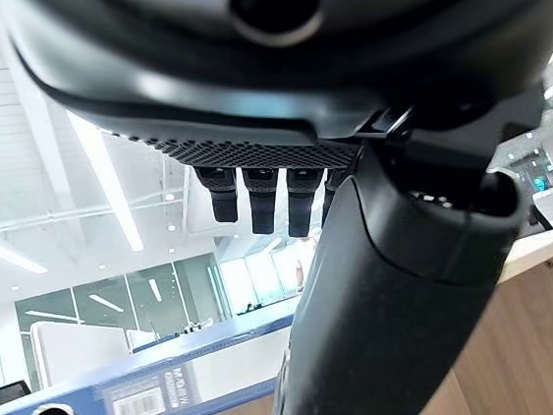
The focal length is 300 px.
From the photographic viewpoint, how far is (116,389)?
22.0 centimetres

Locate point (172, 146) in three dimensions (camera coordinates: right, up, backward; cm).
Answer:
(-2.9, 1.7, -8.6)

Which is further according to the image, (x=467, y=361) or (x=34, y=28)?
(x=467, y=361)

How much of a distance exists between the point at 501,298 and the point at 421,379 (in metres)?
0.55

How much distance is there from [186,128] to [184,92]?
0.01m

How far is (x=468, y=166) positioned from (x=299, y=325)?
2.23 inches

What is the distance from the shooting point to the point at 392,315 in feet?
0.19

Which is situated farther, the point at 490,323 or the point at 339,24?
the point at 490,323

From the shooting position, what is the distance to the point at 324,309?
2.78 inches

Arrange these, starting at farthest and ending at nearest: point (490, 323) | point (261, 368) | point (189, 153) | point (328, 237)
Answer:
point (490, 323), point (261, 368), point (189, 153), point (328, 237)

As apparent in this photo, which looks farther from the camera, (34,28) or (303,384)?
(303,384)

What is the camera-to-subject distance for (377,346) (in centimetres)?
6.1

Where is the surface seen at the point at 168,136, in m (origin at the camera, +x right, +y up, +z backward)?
(-0.027, 0.018, -0.076)

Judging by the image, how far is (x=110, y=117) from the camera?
6.9 cm

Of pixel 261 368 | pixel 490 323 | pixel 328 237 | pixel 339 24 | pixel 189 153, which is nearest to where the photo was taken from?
pixel 339 24

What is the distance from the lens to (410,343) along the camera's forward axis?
0.192 ft

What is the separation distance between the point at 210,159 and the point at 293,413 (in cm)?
7.8

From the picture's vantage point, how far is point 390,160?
0.06m

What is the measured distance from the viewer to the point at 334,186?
0.13 meters

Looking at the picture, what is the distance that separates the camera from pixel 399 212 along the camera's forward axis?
5.3 cm

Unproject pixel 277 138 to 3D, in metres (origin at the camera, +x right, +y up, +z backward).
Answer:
(0.000, 0.016, -0.071)

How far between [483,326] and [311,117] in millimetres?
621

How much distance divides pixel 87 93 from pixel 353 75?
54mm
